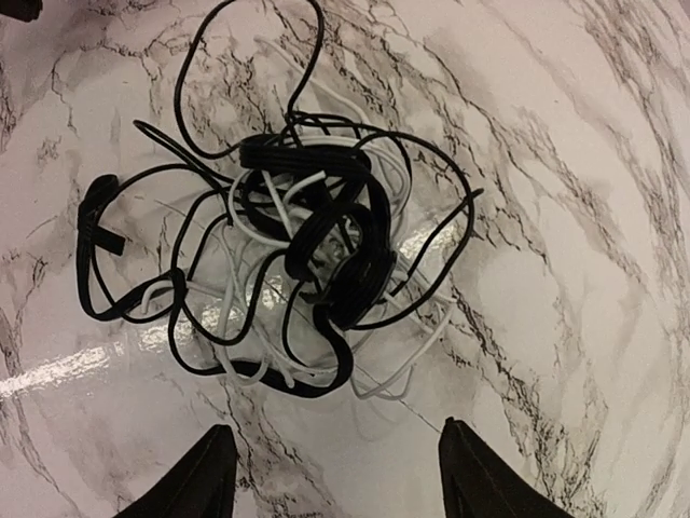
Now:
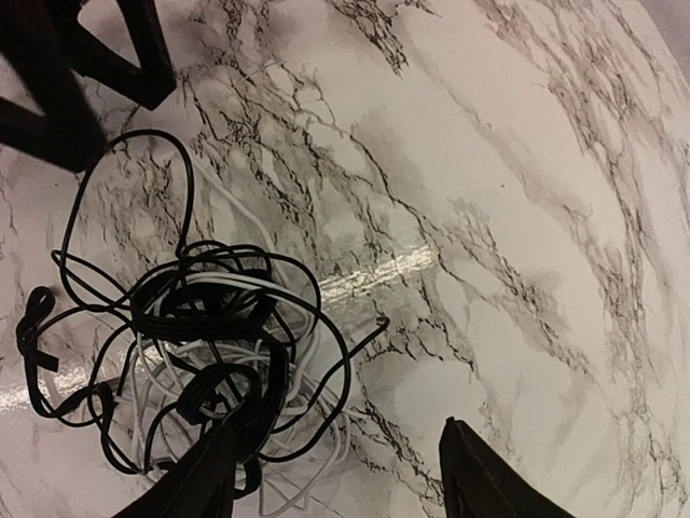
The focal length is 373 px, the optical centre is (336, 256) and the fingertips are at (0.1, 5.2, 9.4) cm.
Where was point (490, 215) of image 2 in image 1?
[548, 124]
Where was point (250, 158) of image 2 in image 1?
[333, 57]
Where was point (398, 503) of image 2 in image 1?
[481, 405]
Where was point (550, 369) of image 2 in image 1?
[610, 272]
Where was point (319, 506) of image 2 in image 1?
[404, 409]
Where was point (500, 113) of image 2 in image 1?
[548, 44]
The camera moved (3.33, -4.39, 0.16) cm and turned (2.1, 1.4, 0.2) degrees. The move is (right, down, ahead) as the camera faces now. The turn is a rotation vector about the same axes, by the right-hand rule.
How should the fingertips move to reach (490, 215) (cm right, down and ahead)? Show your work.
In image 1: (548, 124)
Lens distortion: too large to triangulate
Estimated depth: about 17.0 cm
Right of the camera: about 7.5 cm
Down from the camera: about -2.0 cm
From the fingertips = (right, down, depth) - fingertips = (7.5, -2.0, 17.0) - (0.1, 5.2, 9.4) = (7.4, -7.2, 7.6) cm
Would the fingertips close on that exact spot? no
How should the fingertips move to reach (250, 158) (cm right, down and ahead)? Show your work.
In image 1: (333, 57)
Lens distortion: too large to triangulate
Estimated depth: about 16.1 cm
Right of the camera: about -3.9 cm
Down from the camera: about -4.4 cm
From the fingertips = (right, down, depth) - fingertips = (-3.9, -4.4, 16.1) - (0.1, 5.2, 9.4) = (-4.0, -9.6, 6.7) cm
Would the fingertips close on that exact spot? no
